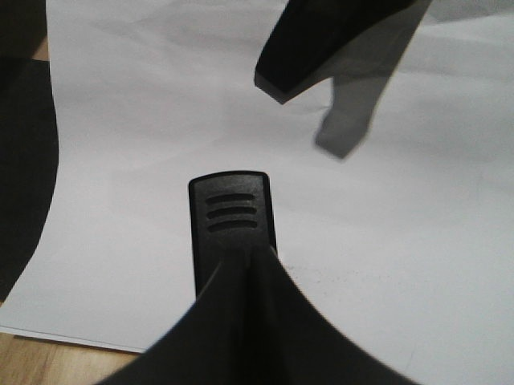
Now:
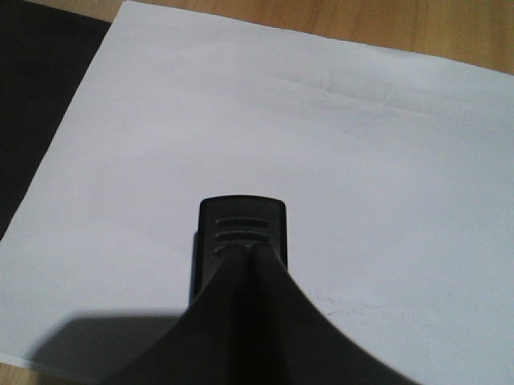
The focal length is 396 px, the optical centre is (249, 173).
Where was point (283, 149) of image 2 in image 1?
[267, 152]
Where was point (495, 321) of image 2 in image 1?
[461, 269]
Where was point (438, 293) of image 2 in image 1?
[409, 252]
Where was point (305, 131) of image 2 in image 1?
[284, 135]
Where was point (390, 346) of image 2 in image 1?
[372, 299]
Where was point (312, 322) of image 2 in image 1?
on the gripper
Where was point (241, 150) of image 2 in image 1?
[231, 157]
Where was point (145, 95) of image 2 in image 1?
[147, 124]
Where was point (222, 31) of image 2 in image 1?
[207, 65]
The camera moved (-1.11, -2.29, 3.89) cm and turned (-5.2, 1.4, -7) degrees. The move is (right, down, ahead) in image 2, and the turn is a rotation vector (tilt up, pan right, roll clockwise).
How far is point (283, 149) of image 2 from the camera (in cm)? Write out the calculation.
Match in image 1: (267, 152)
Lens distortion: small
Without the rotation = (267, 152) rotated by (5.2, -1.4, 7) degrees = (262, 118)
Parallax in y = 118 - 149 = -31 px
Pixels from centre = 118 - 173 = -55 px
Depth = (focal length · move down - pixels from centre · move ahead) / parallax = (396 · (-2.29) - (-55) · 3.89) / (-31) = (-906.84 - (-213.95)) / (-31) = -692.89 / (-31) = 22.4 cm
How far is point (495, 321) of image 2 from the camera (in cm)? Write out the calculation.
Match in image 1: (461, 269)
Lens distortion: small
Without the rotation = (461, 269) rotated by (5.2, -1.4, 7) degrees = (434, 254)
Parallax in y = 254 - 321 = -67 px
Pixels from centre = 254 - 173 = 81 px
Depth = (focal length · move down - pixels from centre · move ahead) / parallax = (396 · (-2.29) - 81 · 3.89) / (-67) = (-906.84 - 315.09) / (-67) = -1221.93 / (-67) = 18.2 cm
